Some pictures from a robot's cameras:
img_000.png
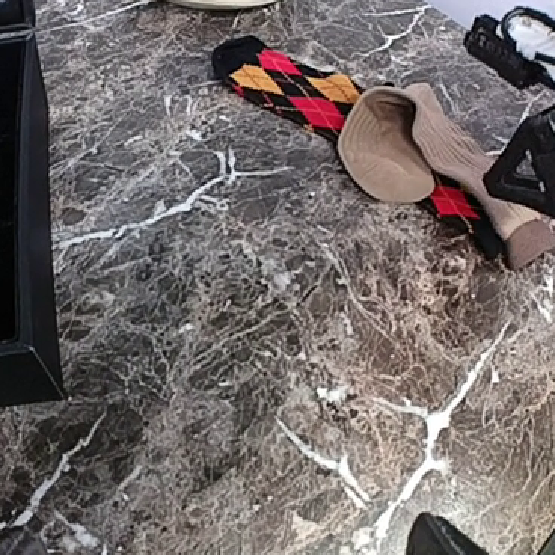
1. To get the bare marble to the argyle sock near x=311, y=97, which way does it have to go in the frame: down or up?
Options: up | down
up
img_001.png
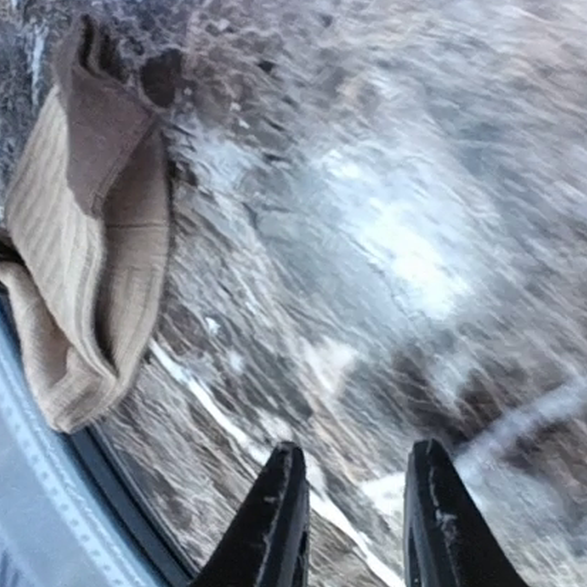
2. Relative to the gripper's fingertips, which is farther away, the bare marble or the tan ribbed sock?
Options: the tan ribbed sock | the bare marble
the tan ribbed sock
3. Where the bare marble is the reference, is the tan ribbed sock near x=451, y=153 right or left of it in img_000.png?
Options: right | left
right
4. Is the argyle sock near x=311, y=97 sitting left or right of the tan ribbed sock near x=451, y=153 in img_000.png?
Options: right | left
left
